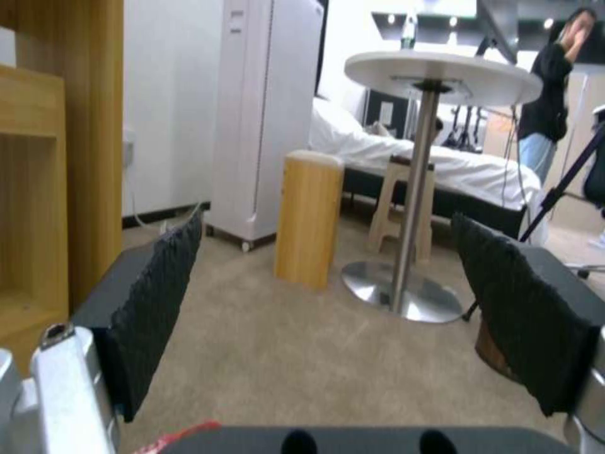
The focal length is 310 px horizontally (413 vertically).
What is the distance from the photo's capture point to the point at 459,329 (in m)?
1.106

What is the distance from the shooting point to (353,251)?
1.731 meters

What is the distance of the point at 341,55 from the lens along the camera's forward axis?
3491 millimetres

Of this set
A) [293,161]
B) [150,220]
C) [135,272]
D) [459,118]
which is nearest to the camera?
[135,272]

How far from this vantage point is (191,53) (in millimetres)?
1623

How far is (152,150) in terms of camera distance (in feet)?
4.984

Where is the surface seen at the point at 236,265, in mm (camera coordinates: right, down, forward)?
(-281, 126, 1296)

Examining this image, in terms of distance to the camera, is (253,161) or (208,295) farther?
(253,161)

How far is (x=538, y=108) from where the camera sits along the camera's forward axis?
247.5cm

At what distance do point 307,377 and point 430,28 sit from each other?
18.927ft

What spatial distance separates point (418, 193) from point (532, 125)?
1984 millimetres

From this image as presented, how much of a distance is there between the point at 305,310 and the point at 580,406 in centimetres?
101.2

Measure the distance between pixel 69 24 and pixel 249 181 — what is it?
80.3 cm

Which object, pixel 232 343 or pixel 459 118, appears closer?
pixel 232 343

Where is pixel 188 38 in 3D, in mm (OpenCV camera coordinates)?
(-597, -734, 1589)

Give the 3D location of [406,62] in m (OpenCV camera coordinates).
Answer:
(0.353, -0.420, 1.043)

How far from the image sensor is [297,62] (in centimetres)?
149.5

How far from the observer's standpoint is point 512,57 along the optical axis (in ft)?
3.611

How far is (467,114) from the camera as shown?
3705 millimetres

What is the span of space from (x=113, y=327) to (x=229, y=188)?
1422 mm

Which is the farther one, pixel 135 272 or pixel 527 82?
pixel 527 82

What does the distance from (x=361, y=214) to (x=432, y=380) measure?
1.904 meters

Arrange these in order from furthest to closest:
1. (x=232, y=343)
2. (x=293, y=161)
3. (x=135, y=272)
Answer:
1. (x=293, y=161)
2. (x=232, y=343)
3. (x=135, y=272)
